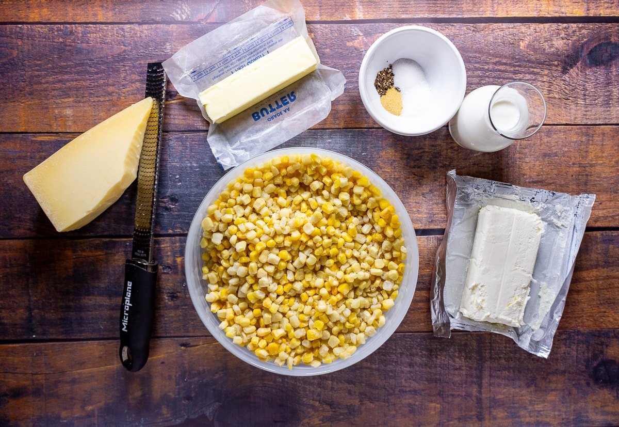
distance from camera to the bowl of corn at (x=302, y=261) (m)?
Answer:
Approximately 0.469 metres.
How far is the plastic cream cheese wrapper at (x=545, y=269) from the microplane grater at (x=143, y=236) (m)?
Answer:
Approximately 0.416 metres.
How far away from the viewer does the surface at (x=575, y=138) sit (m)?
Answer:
Approximately 0.524 metres.
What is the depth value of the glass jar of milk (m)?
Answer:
Approximately 0.468 metres.
